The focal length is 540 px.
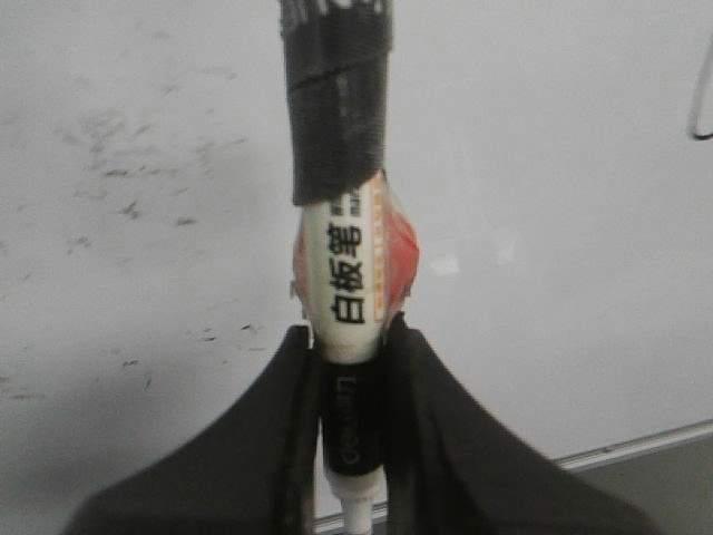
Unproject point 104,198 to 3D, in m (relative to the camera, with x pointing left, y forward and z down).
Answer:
(0.099, 0.215, -0.017)

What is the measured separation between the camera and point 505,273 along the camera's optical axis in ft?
0.930

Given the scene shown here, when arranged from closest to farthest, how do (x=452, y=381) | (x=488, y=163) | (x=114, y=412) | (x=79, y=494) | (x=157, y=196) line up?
1. (x=452, y=381)
2. (x=157, y=196)
3. (x=488, y=163)
4. (x=114, y=412)
5. (x=79, y=494)

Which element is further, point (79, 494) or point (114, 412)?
point (79, 494)

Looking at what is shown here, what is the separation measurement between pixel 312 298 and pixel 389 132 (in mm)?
131

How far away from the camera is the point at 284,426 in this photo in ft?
0.266

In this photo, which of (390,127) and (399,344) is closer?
(399,344)

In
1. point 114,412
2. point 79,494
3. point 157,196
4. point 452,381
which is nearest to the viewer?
point 452,381

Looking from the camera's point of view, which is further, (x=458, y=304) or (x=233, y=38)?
(x=458, y=304)

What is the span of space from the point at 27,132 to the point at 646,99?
0.256 m

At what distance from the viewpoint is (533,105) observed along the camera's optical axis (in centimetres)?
24.0

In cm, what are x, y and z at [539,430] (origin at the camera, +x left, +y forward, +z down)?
(-11.6, 35.1, 12.0)

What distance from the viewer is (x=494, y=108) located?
236 mm

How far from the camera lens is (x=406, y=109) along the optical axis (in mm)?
227

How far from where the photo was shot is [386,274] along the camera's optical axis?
119 mm

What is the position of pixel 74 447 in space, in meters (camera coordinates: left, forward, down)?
(0.144, 0.279, 0.104)

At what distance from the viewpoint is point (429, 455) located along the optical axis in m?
0.079

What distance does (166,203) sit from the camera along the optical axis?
0.224 m

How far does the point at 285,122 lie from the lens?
0.717 feet

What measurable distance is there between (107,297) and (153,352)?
3.8 centimetres

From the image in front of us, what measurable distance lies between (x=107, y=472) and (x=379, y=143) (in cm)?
27.1

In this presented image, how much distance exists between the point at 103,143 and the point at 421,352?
0.156 m
